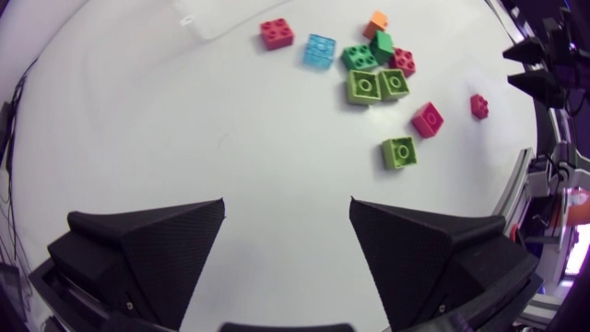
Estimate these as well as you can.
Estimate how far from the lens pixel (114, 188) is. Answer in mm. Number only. 188
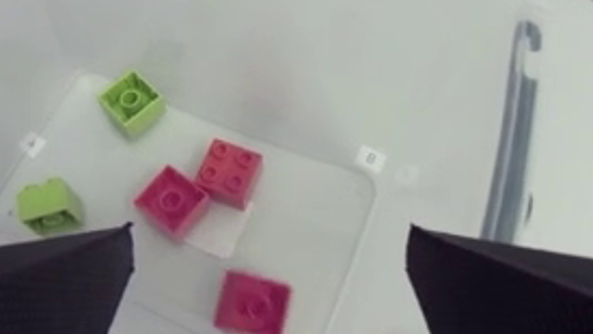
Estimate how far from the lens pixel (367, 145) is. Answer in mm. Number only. 289
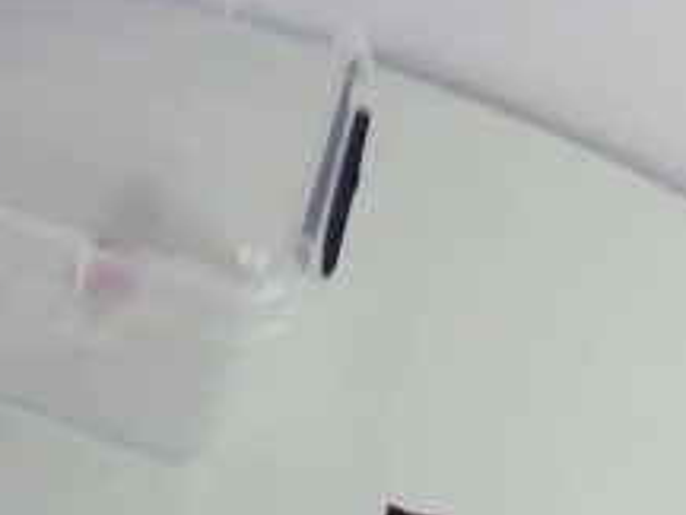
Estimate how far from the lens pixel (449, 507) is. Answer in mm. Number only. 379
